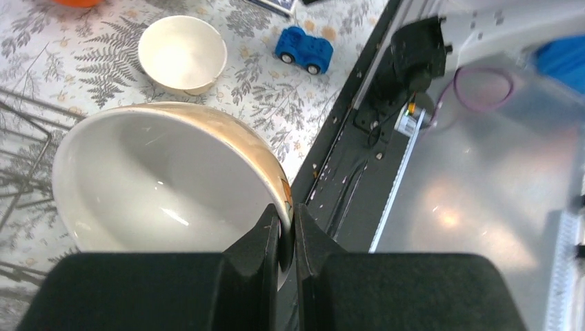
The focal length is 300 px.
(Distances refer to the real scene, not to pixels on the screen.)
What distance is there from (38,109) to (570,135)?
0.971 metres

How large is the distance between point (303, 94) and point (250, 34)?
14.1cm

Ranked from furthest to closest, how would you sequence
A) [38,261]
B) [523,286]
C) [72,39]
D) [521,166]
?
[521,166], [523,286], [72,39], [38,261]

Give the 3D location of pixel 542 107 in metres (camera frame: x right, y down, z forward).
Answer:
(0.536, -0.133, 0.632)

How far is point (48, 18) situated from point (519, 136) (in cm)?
85.4

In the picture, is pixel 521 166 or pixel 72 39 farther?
pixel 521 166

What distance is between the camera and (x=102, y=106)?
424mm

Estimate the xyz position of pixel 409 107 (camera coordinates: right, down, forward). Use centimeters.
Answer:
(21.4, -11.3, 54.8)

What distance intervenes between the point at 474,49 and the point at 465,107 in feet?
0.711

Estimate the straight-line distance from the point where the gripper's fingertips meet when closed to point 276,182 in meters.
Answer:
0.023

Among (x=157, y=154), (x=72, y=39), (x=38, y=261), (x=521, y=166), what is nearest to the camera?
(x=157, y=154)

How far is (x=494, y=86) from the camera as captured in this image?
611 mm

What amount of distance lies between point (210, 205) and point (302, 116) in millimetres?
332

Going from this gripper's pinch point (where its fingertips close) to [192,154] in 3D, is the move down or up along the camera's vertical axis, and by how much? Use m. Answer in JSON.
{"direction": "up", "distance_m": 0.027}

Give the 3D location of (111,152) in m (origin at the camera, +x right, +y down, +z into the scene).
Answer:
(-0.093, -0.008, 0.150)

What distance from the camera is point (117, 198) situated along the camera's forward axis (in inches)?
6.45

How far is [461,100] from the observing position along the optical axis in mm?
582

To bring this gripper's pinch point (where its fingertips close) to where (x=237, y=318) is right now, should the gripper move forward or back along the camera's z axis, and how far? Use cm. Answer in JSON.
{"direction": "back", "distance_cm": 10.9}

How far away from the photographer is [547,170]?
59.0 cm

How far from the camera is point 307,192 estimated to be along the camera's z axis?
467 millimetres

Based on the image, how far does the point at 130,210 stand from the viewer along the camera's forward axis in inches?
6.71

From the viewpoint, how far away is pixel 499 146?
1.889 feet

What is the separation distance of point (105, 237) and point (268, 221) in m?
0.106

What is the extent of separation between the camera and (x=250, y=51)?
0.503m

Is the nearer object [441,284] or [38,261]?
[441,284]

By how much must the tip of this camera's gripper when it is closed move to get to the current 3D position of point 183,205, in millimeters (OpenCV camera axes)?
(-68, 4, 38)
